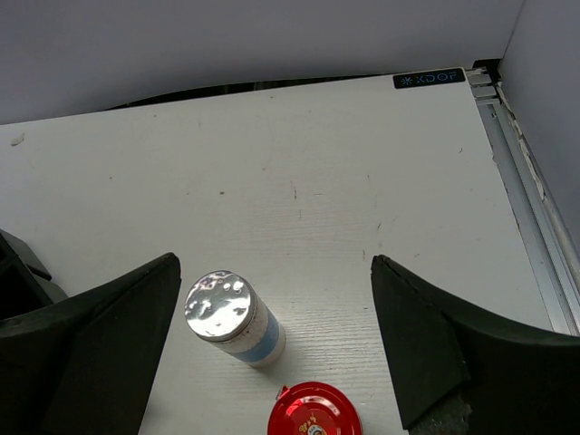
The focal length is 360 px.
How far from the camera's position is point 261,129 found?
584 mm

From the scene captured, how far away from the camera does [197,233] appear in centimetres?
50.4

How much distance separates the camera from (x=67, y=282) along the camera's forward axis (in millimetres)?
502

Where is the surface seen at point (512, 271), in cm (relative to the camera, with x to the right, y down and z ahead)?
(25.4, 5.6, 40.2)

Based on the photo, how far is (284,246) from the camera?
18.51 inches

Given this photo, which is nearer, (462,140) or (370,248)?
(370,248)

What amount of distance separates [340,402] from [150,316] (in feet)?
0.588

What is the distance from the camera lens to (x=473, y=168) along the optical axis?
47.8 centimetres

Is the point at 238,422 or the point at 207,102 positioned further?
the point at 207,102

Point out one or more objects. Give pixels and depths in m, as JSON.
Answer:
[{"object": "red lid", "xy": [314, 412], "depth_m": 0.244}, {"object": "shaker", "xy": [232, 316], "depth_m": 0.281}]

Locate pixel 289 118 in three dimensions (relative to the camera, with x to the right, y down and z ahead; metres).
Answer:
(-0.001, -0.172, 0.584)

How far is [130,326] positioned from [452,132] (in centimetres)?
52.4

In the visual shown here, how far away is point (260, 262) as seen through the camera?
46.5cm

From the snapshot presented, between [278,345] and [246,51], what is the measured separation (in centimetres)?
49.4

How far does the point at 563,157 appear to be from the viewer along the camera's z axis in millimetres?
448

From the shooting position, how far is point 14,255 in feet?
1.446

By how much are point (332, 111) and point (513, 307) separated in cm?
37.7
